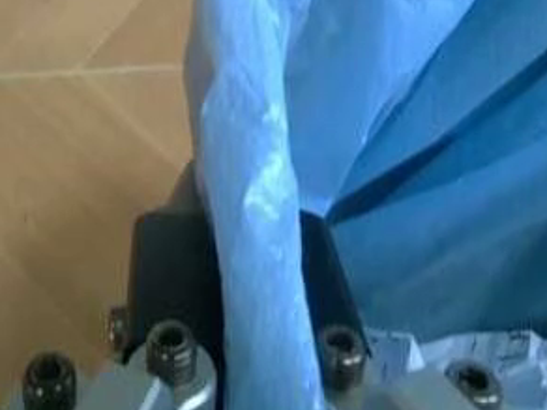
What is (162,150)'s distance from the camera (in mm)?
522

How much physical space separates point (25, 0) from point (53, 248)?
20.4cm

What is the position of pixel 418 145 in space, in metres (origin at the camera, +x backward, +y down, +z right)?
(-0.205, -0.014, 0.045)

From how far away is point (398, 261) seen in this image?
223mm

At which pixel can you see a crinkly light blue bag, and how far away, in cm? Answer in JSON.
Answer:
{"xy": [510, 25], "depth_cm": 18.7}

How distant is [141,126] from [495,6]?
0.387 m

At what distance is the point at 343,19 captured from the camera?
16.7cm

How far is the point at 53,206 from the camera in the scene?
47.8cm

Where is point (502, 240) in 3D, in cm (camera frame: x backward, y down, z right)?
(-21.3, 0.9, 7.4)

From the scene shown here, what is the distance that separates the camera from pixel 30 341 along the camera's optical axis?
17.00 inches

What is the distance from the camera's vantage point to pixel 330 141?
18.7 cm

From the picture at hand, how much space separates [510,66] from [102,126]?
39.6 centimetres

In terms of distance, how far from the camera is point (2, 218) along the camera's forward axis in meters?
0.463

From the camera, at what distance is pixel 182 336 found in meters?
0.089
